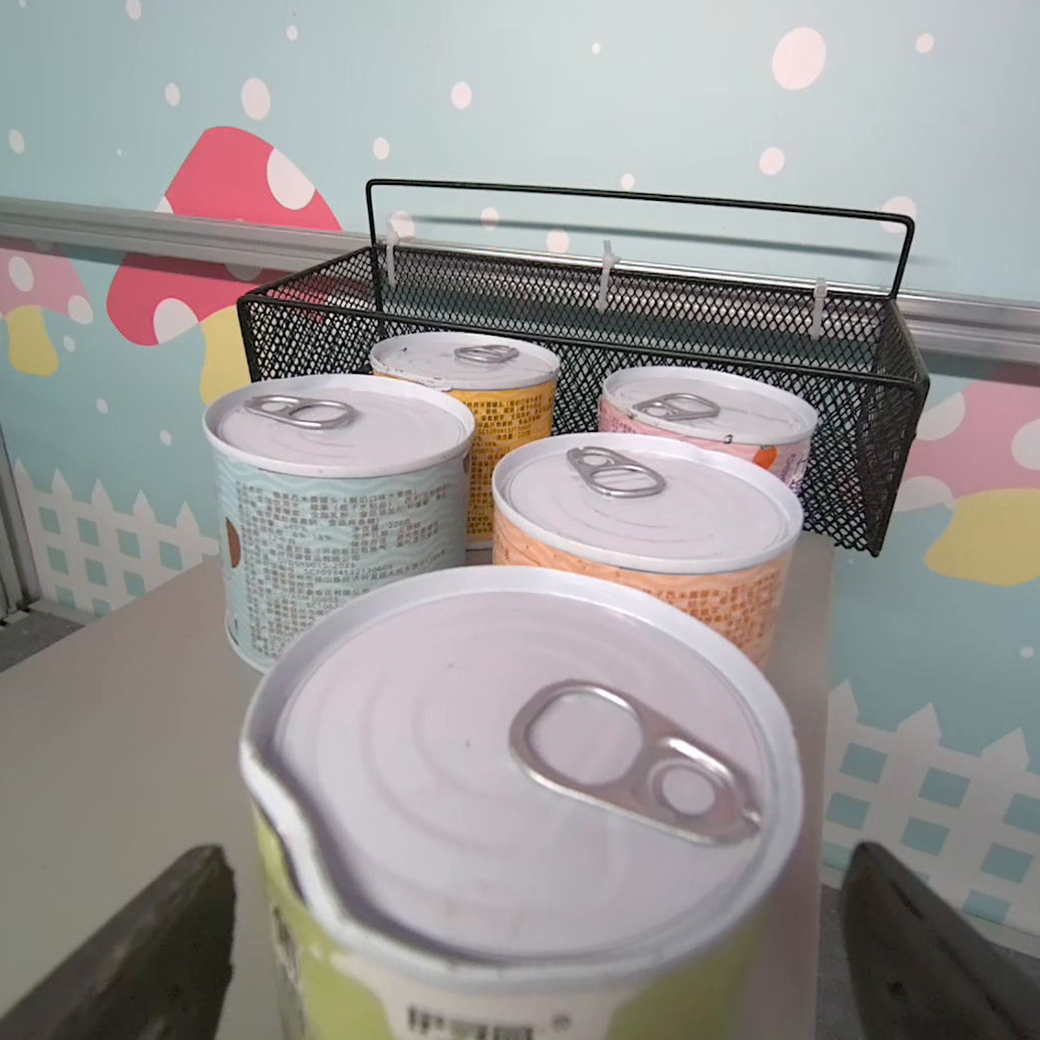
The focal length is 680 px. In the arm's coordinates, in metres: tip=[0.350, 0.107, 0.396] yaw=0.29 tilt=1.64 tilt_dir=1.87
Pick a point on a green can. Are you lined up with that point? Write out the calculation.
Green can: at (523, 764)
Going straight down, the gripper lands at: (529, 894)
Gap right in the picture ≈ -0.003 m
Gap up in the picture ≈ 0.001 m
Picture right, in the arm's axes = (cos(yaw), sin(yaw)) = (cos(0.29), sin(0.29)) = (0.958, 0.286)
Picture up, in the arm's axes = (-sin(yaw), cos(yaw)) = (-0.286, 0.958)
Move = gap right × picture right + gap up × picture up = -0.003 × (0.958, 0.286) + 0.001 × (-0.286, 0.958) = (-0.003, 0.000) m
Goal = tip + move = (0.350, 0.107) + (-0.003, 0.000) = (0.347, 0.107) m
Distance to move = √((-0.003)² + 0.000²) = 0.003 m
Lined up (within 0.02 m)? 0.003 < 0.02, so yes
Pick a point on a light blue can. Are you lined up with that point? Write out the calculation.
Light blue can: at (342, 457)
Going straight down, the gripper lands at: (529, 894)
Gap right in the picture ≈ -0.051 m
Gap up in the picture ≈ 0.100 m
Picture right, in the arm's axes = (cos(yaw), sin(yaw)) = (cos(0.29), sin(0.29)) = (0.958, 0.286)
Picture up, in the arm's axes = (-sin(yaw), cos(yaw)) = (-0.286, 0.958)
Move = gap right × picture right + gap up × picture up = -0.051 × (0.958, 0.286) + 0.100 × (-0.286, 0.958) = (-0.077, 0.081) m
Goal = tip + move = (0.350, 0.107) + (-0.077, 0.081) = (0.273, 0.188) m
Distance to move = √((-0.077)² + 0.081²) = 0.112 m
Lined up (within 0.02 m)? 0.112 ≥ 0.02, so no
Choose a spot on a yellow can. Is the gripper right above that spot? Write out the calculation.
Yellow can: at (502, 374)
Going straight down, the gripper lands at: (529, 894)
Gap right in the picture ≈ -0.012 m
Gap up in the picture ≈ 0.189 m
Picture right, in the arm's axes = (cos(yaw), sin(yaw)) = (cos(0.29), sin(0.29)) = (0.958, 0.286)
Picture up, in the arm's axes = (-sin(yaw), cos(yaw)) = (-0.286, 0.958)
Move = gap right × picture right + gap up × picture up = -0.012 × (0.958, 0.286) + 0.189 × (-0.286, 0.958) = (-0.066, 0.178) m
Goal = tip + move = (0.350, 0.107) + (-0.066, 0.178) = (0.284, 0.285) m
Distance to move = √((-0.066)² + 0.178²) = 0.190 m
Lined up (within 0.02 m)? 0.190 ≥ 0.02, so no
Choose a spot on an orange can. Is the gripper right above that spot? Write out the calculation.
Orange can: at (649, 512)
Going straight down, the gripper lands at: (529, 894)
Gap right in the picture ≈ 0.027 m
Gap up in the picture ≈ 0.080 m
Picture right, in the arm's axes = (cos(yaw), sin(yaw)) = (cos(0.29), sin(0.29)) = (0.958, 0.286)
Picture up, in the arm's axes = (-sin(yaw), cos(yaw)) = (-0.286, 0.958)
Move = gap right × picture right + gap up × picture up = 0.027 × (0.958, 0.286) + 0.080 × (-0.286, 0.958) = (0.003, 0.084) m
Goal = tip + move = (0.350, 0.107) + (0.003, 0.084) = (0.353, 0.191) m
Distance to move = √(0.003² + 0.084²) = 0.084 m
Lined up (within 0.02 m)? 0.084 ≥ 0.02, so no
